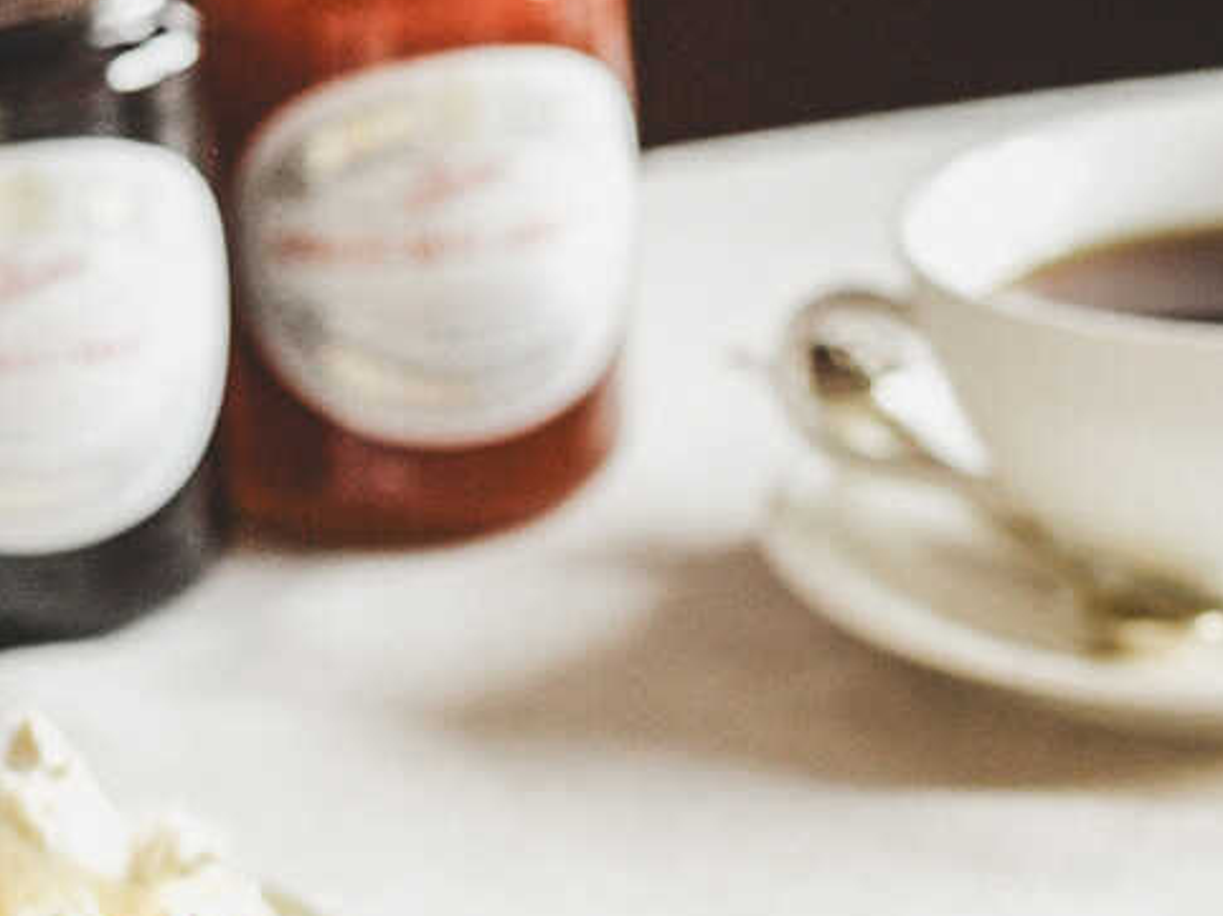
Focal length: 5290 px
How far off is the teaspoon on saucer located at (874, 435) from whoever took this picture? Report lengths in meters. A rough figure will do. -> Estimated at 0.81 m.
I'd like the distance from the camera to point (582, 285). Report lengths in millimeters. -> The camera is 810 mm from point (582, 285).
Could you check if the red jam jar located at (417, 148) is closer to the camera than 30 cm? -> no
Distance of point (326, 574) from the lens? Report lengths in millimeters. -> It's 827 mm away.
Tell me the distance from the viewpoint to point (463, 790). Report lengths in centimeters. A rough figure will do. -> Maybe 76 cm.
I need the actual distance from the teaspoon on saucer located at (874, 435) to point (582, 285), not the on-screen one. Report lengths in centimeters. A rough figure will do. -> That's roughly 5 cm.
